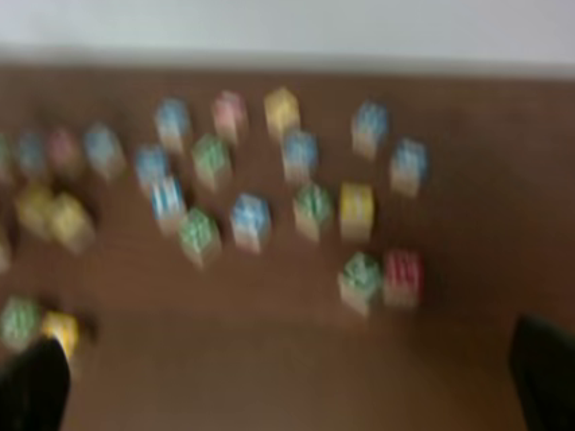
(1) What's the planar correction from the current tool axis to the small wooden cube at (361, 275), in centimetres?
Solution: It's 7.9 centimetres right and 16.0 centimetres down.
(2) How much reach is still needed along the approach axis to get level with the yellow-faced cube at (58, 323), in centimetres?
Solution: 25.2 centimetres.
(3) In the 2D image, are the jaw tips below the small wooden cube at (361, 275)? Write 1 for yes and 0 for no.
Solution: 1.
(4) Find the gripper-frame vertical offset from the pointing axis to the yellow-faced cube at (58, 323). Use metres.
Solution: Shift 0.204 metres down.
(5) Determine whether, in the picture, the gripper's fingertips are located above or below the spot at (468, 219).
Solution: The gripper's fingertips appear below the spot at (468, 219) in the picture.
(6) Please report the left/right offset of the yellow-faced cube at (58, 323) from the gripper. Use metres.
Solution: Roughly 0.205 metres left.
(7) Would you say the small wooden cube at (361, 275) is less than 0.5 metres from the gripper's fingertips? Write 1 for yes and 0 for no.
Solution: 1
